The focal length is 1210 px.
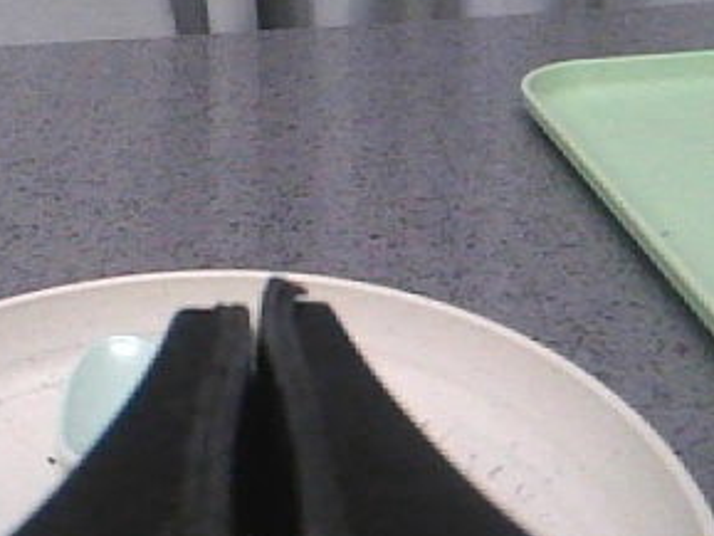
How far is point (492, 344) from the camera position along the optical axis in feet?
0.940

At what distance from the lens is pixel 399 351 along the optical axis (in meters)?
0.301

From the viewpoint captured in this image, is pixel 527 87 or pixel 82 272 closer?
pixel 82 272

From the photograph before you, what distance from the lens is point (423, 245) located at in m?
0.397

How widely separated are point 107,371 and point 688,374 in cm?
14.7

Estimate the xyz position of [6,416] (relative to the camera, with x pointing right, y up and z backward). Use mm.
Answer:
(-85, -36, -296)

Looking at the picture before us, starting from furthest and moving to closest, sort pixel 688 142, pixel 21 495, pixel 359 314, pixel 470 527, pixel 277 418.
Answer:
pixel 688 142
pixel 359 314
pixel 21 495
pixel 277 418
pixel 470 527

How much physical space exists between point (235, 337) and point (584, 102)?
41.8 cm

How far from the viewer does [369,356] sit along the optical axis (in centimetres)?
30.5

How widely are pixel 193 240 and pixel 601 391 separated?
177mm

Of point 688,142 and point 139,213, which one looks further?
point 688,142

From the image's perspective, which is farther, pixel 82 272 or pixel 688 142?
pixel 688 142

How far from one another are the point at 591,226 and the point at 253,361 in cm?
30.5

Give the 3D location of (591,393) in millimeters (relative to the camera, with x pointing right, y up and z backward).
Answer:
(49, -26, -266)

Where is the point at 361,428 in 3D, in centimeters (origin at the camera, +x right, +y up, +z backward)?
(0.0, -1.2, -9.5)

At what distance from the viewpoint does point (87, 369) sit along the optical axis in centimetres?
29.7

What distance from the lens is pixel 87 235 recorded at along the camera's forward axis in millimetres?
409

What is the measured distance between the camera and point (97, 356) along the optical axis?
0.300m

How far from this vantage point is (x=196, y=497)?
0.275 feet

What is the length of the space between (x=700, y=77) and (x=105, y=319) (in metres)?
0.318

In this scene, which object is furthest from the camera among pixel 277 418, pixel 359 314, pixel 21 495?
pixel 359 314

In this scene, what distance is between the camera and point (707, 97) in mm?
509

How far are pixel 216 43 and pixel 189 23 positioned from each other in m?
0.037
